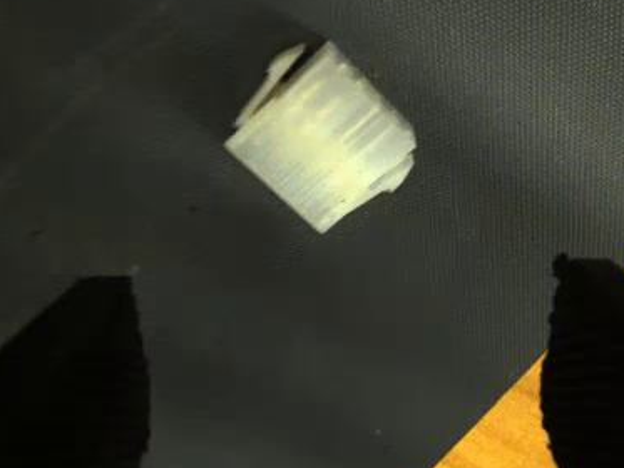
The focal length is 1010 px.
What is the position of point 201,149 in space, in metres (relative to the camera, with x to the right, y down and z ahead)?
(-0.019, -0.015, 0.178)

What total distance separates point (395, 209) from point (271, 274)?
26mm

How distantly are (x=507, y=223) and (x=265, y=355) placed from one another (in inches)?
2.08

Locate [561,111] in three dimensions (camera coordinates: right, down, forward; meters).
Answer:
(0.043, -0.021, 0.172)

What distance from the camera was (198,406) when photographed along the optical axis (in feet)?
0.664

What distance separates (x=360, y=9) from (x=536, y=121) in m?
0.036

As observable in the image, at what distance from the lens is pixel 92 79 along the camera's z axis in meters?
0.173

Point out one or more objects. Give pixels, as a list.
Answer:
- small ribbed white block (318, 134)

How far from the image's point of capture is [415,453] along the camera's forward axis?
8.18 inches

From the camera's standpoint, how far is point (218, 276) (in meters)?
0.189

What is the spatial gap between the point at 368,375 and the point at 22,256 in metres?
0.068

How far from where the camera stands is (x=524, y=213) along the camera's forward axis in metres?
0.179

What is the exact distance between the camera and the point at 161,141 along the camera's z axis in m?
0.178

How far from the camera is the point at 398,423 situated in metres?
0.203

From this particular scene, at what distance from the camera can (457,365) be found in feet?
0.640
